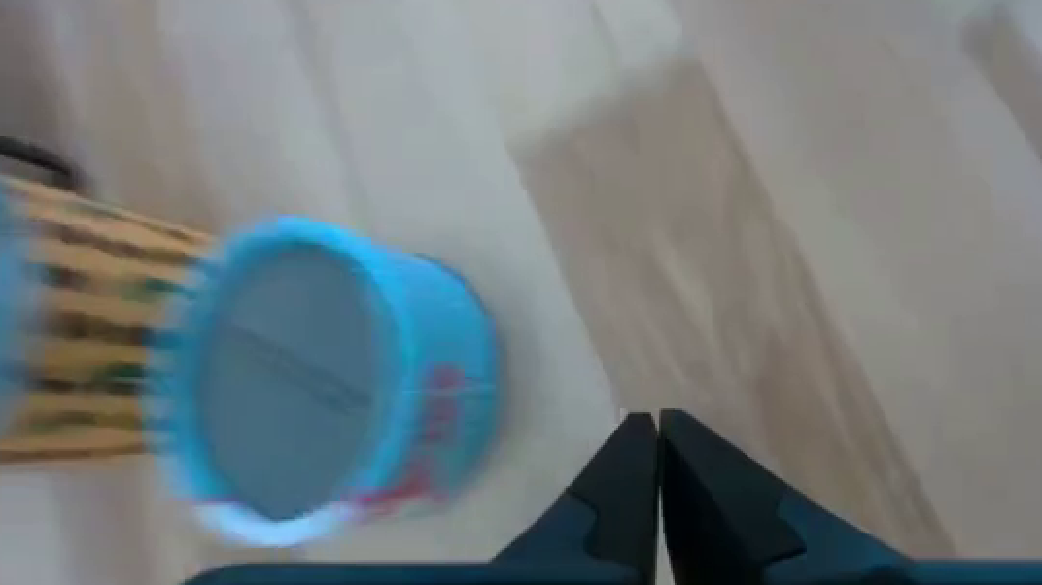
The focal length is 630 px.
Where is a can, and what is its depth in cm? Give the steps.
Position in the image: (76, 265)
Edges: (89, 201), (89, 455)
Size in pixels = 455 - 201 = 254 px
True size ≈ 5.4 cm
Distance = focal length * true size / size in pixels = 630 * 5.4 / 254 = 13.4 cm
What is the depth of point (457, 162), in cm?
15.6
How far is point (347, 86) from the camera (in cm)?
17.1
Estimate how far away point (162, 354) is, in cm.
13.1
